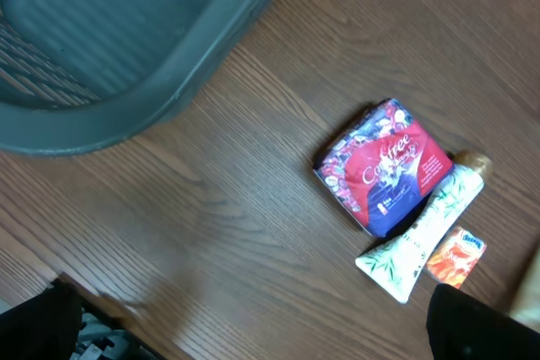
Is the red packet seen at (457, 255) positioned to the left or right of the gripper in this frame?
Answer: For the red packet seen at (457, 255), it's right.
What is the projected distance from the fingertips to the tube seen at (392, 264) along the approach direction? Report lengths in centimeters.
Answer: Close to 25.4 cm.
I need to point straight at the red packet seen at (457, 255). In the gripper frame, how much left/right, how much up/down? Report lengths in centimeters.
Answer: To center the red packet seen at (457, 255) on the tool axis, the gripper moves 26.5 cm to the right and 19.2 cm down.
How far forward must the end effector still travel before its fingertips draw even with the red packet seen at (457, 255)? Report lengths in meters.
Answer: The red packet seen at (457, 255) is 0.268 m ahead.
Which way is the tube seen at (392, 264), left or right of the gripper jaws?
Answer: From what I can see, right.
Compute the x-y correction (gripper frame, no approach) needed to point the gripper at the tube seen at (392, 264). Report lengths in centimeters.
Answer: The alignment correction needed for the tube seen at (392, 264) in the tool frame is 17.6 cm to the right and 19.5 cm down.
